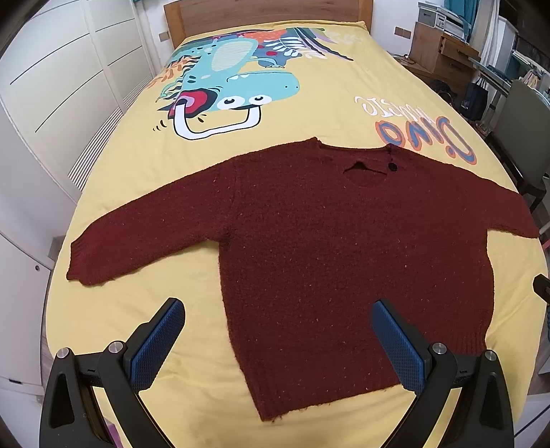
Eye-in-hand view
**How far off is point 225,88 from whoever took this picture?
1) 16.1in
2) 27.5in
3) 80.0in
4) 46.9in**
2

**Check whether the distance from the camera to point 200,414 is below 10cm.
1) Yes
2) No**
2

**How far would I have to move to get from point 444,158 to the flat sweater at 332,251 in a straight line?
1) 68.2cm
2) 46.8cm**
2

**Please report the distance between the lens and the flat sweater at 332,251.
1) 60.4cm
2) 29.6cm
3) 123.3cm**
2

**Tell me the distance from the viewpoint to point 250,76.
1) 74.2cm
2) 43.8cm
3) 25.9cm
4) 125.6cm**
1

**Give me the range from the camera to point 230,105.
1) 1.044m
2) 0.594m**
2

